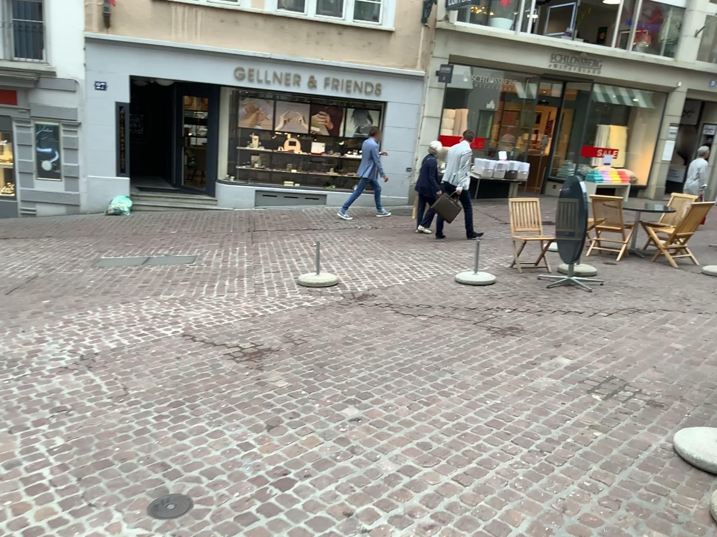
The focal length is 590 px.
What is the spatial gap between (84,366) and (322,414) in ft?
6.12

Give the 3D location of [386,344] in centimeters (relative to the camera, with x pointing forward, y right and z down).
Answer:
(465, 26, 59)

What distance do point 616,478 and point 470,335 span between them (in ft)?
7.12

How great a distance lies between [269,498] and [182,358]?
1996 millimetres

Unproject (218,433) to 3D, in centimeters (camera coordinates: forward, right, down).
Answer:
(317, -72, 88)

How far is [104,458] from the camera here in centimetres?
289

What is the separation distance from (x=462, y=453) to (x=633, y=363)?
201 cm

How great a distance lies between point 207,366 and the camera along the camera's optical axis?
13.7 ft

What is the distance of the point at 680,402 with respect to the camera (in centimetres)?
365

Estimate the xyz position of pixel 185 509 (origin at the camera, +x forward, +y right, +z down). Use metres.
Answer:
(2.50, -0.70, 1.01)

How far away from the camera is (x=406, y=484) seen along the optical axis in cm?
270

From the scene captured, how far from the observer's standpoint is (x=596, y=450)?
3.03 meters

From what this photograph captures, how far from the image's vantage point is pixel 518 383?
12.8ft

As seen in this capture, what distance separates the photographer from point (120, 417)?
336cm

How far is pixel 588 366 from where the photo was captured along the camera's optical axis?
167 inches

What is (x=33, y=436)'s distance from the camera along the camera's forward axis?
3094 mm

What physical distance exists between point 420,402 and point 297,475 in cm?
106
